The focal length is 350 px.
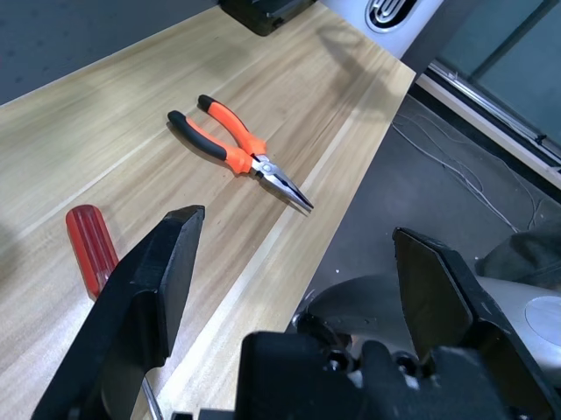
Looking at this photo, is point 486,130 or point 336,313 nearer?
point 336,313

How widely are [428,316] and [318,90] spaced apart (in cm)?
40.8

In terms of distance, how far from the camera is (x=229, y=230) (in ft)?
0.981

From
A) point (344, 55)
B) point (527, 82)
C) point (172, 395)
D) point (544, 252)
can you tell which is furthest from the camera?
point (527, 82)

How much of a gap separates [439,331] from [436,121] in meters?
1.850

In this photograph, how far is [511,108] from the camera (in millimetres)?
1744

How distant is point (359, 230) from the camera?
117.0 cm

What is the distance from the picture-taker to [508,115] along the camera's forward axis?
173.0cm

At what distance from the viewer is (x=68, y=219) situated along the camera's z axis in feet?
0.799

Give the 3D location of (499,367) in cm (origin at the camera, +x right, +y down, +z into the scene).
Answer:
(5.0, 3.4, 7.6)

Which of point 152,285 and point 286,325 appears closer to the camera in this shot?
point 152,285

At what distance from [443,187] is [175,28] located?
1.317 meters

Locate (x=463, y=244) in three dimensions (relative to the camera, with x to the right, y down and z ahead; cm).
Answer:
(70.4, 11.3, 128.7)

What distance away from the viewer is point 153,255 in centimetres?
8.6

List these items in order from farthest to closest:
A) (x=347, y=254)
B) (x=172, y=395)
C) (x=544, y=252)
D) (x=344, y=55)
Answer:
(x=347, y=254)
(x=544, y=252)
(x=344, y=55)
(x=172, y=395)

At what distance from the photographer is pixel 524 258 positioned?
2.881 feet

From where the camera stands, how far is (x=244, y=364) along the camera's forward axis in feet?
0.201

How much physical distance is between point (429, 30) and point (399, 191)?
1.853 ft

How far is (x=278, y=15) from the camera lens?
45.5 centimetres

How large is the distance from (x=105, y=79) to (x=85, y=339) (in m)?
0.345

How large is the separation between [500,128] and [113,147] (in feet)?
6.379

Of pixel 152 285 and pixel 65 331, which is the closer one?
pixel 152 285

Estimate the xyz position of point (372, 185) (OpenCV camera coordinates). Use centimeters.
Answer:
(36.0, -11.0, 130.5)
